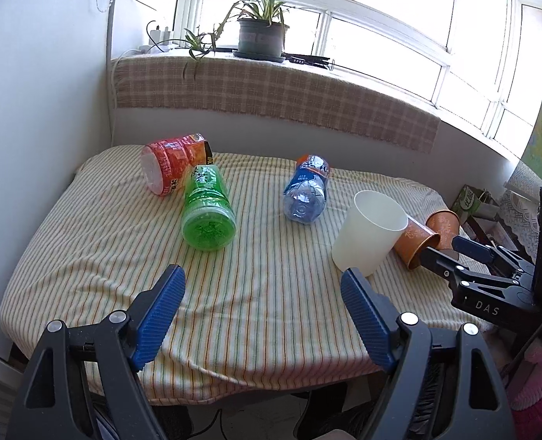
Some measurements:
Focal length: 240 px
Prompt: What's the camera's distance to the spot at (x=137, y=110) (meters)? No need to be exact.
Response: 0.48 meters

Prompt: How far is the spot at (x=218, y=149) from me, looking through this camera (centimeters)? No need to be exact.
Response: 57 centimeters

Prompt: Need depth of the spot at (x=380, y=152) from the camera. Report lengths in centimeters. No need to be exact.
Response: 60 centimeters

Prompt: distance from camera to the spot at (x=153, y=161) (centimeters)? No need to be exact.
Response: 30 centimeters

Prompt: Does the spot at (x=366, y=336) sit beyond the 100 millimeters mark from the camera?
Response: No

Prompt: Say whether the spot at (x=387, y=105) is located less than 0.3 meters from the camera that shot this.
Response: No

